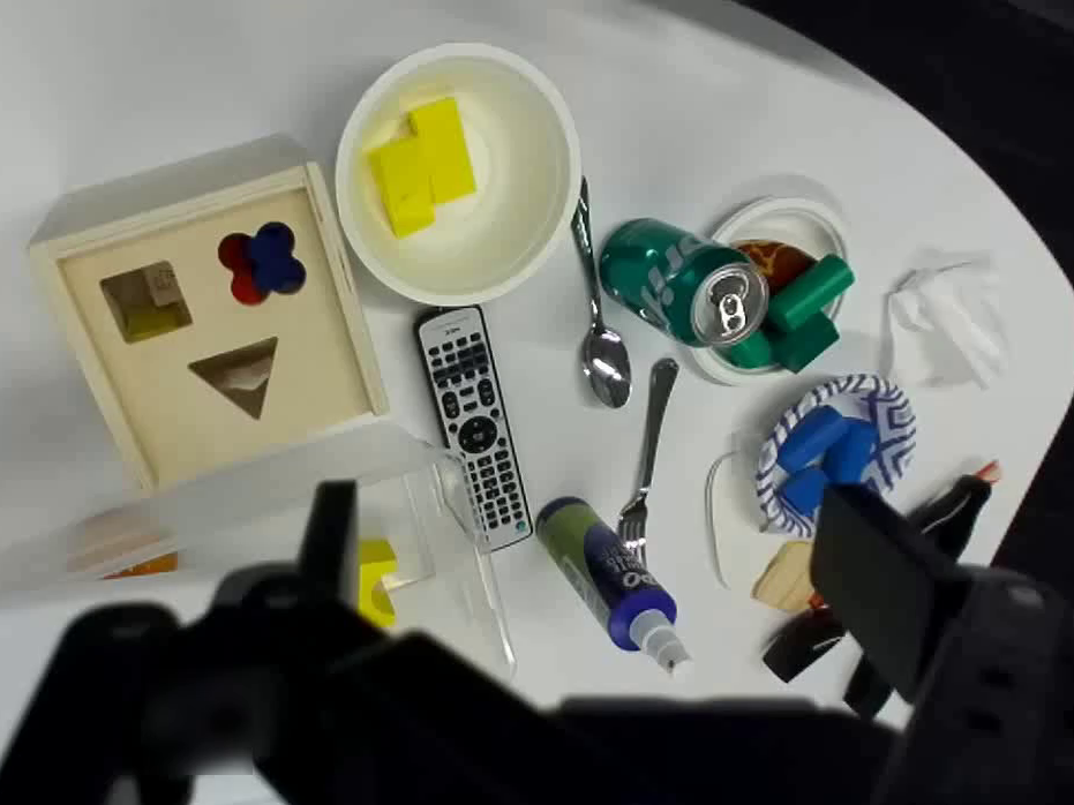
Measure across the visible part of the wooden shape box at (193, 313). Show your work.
Actual size ~ 14.0 cm
Edge pixels: (75, 354), (348, 262)
Size in the image = sqrt((348 - 75)**2 + (354 - 262)**2) = 288 px
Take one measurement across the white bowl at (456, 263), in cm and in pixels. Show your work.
Actual size ~ 15.5 cm
Edge pixels: (336, 174), (580, 174)
Size in the image = 580 - 336 = 244 px
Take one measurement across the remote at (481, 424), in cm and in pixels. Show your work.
Actual size ~ 4.7 cm
Edge pixels: (445, 435), (506, 418)
Size in the image = sqrt((506 - 445)**2 + (435 - 418)**2) = 63 px
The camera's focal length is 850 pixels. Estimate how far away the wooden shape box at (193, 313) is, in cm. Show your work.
Distance = focal length * actual size / size in the image = 850 * 14.0 / 288 = 41.3 cm
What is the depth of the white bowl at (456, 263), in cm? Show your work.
Distance = focal length * actual size / size in the image = 850 * 15.5 / 244 = 54.0 cm
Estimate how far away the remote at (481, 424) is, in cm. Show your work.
Distance = focal length * actual size / size in the image = 850 * 4.7 / 63 = 63.4 cm
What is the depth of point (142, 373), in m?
0.43
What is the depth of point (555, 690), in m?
0.77
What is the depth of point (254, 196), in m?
0.40
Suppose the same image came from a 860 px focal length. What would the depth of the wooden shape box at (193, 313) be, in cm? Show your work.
Distance = focal length * actual size / size in the image = 860 * 14.0 / 288 = 41.8 cm
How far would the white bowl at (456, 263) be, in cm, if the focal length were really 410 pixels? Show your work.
Distance = focal length * actual size / size in the image = 410 * 15.5 / 244 = 26.0 cm
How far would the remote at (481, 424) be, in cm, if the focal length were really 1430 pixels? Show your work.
Distance = focal length * actual size / size in the image = 1430 * 4.7 / 63 = 106.7 cm
